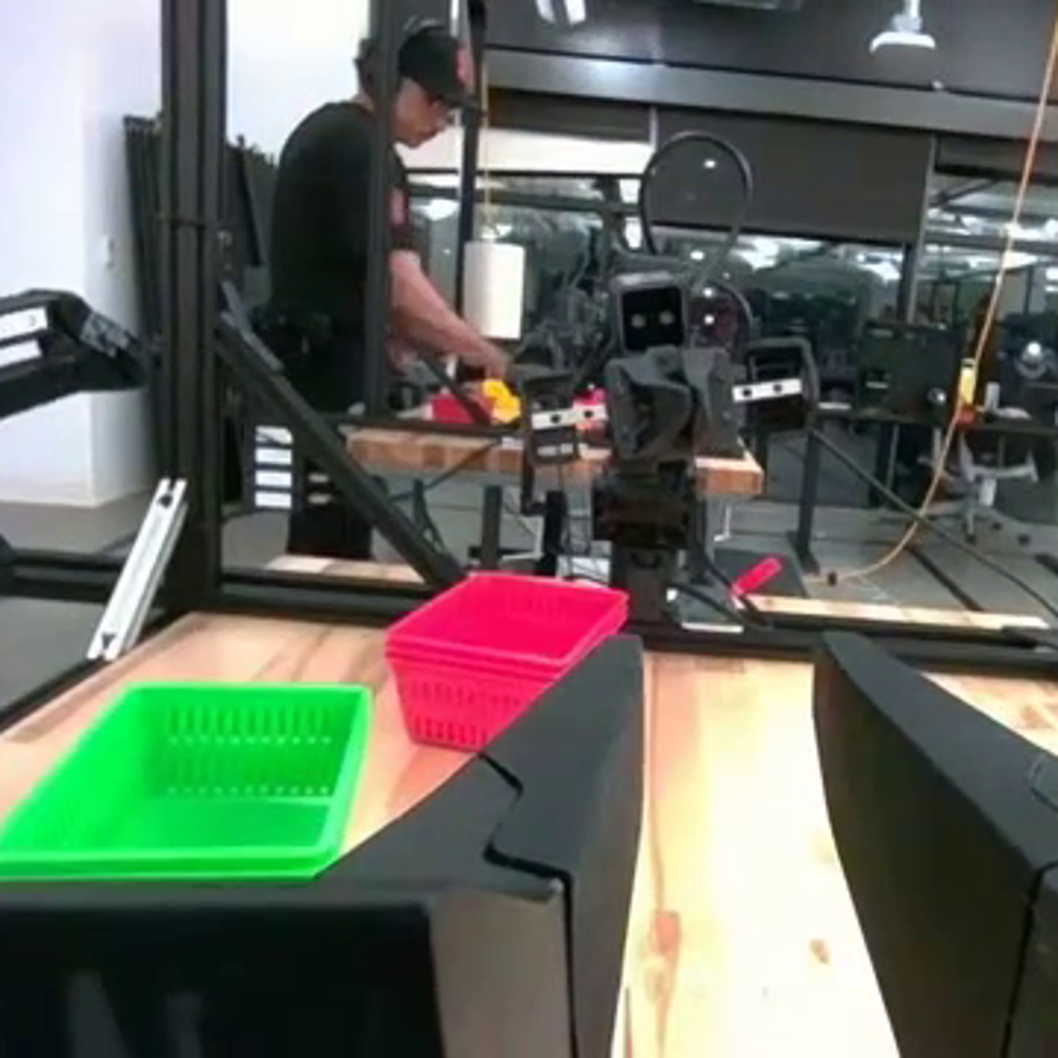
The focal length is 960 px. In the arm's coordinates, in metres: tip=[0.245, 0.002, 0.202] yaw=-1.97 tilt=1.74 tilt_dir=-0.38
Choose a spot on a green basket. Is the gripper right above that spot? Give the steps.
Green basket: at (201, 792)
Spot straight below the gripper: below the picture
Gap right in the picture ~ -0.217 m
Gap up in the picture ~ 0.329 m
Picture right, in the arm's axes = (cos(yaw), sin(yaw)) = (cos(-1.97), sin(-1.97)) = (-0.389, -0.921)
Picture up, in the arm's axes = (-sin(yaw), cos(yaw)) = (0.921, -0.389)
Move = gap right * picture right + gap up * picture up = -0.217 * (-0.389, -0.921) + 0.329 * (0.921, -0.389) = (0.387, 0.072) m
Target = tip + move = (0.245, 0.002) + (0.387, 0.072) = (0.632, 0.074) m
Distance to move = sqrt(0.387**2 + 0.072**2) = 0.394 m
Lined up (within 0.02 m)? 0.394 >= 0.02, so no
